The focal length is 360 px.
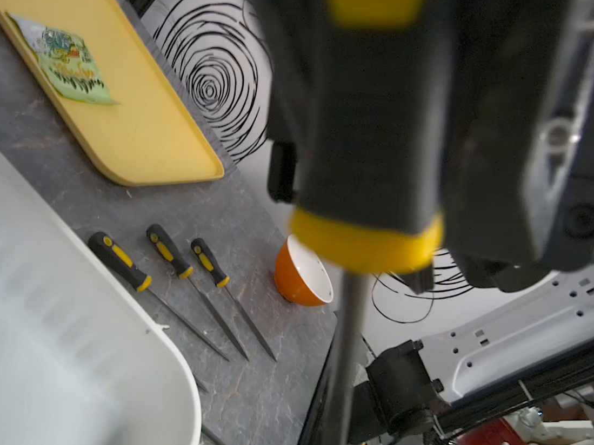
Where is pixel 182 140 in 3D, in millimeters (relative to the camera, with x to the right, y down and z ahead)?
(-177, -114, 562)

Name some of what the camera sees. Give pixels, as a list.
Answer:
- orange bowl (300, 272)
- thin dark shaft (343, 382)

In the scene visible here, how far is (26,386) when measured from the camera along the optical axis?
7.89 inches

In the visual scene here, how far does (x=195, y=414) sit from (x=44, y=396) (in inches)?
3.66

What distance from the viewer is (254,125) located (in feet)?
2.523

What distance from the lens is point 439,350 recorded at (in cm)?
40.5

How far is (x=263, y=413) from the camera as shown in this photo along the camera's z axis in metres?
0.366

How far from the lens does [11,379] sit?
196 mm

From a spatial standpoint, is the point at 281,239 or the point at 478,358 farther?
the point at 281,239

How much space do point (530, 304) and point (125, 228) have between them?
42.0cm

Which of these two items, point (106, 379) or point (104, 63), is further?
point (104, 63)

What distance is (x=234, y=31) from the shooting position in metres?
0.756

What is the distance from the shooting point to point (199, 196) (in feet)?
1.702

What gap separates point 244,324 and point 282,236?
28.8 centimetres

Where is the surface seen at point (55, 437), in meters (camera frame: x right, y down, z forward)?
(-0.144, 0.120, 0.197)

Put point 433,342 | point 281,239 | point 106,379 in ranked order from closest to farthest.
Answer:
point 106,379 < point 433,342 < point 281,239

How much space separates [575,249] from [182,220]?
42.0 cm

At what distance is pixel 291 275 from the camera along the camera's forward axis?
1.748 ft
